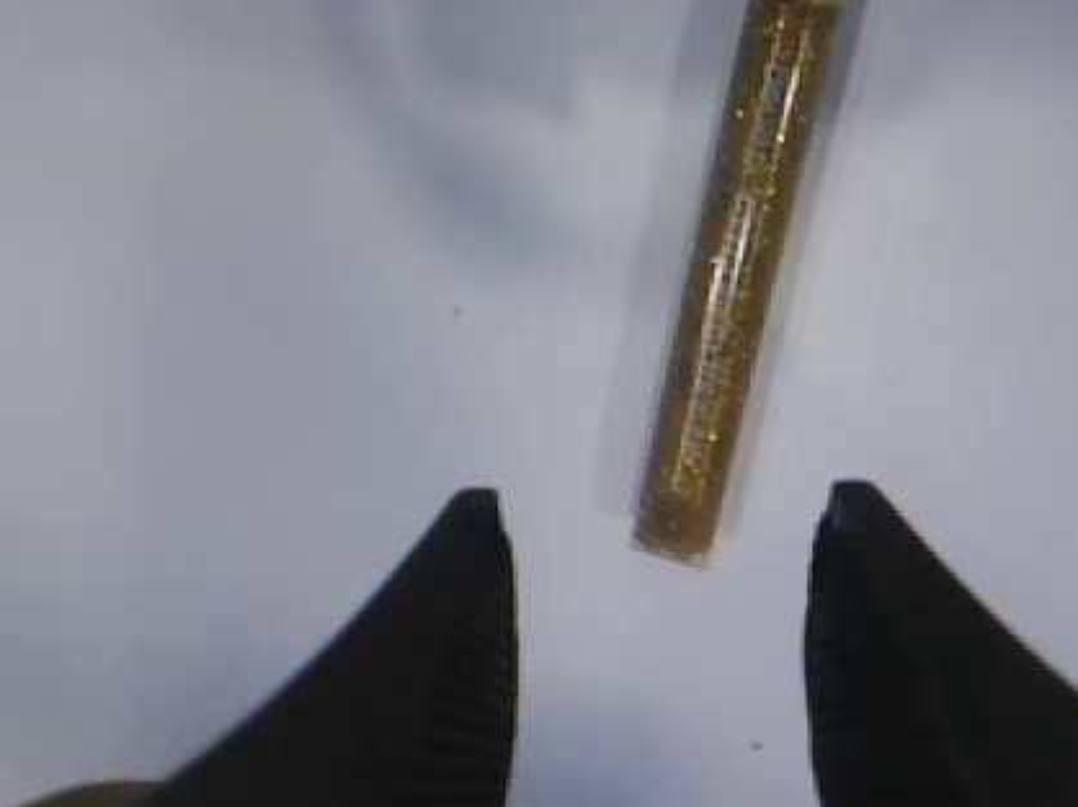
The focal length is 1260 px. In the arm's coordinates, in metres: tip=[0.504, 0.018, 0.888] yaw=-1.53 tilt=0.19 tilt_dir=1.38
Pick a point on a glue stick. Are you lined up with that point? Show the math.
Glue stick: pixel (746, 233)
Spot straight below the gripper: (739, 222)
Offset right in the picture ≈ 0.001 m
Offset up in the picture ≈ -0.002 m
Picture right, in the arm's axes = (cos(yaw), sin(yaw)) = (cos(-1.53), sin(-1.53)) = (0.041, -0.999)
Picture up, in the arm's axes = (-sin(yaw), cos(yaw)) = (0.999, 0.041)
Move = offset right * picture right + offset up * picture up = 0.001 * (0.041, -0.999) + (-0.002) * (0.999, 0.041) = (-0.002, -0.001) m
New position = tip + move = (0.504, 0.018) + (-0.002, -0.001) = (0.502, 0.017) m
Distance to move = sqrt((-0.002)^2 + (-0.001)^2) = 0.002 m
Lined up (within 0.02 m)? 0.002 < 0.02, so yes
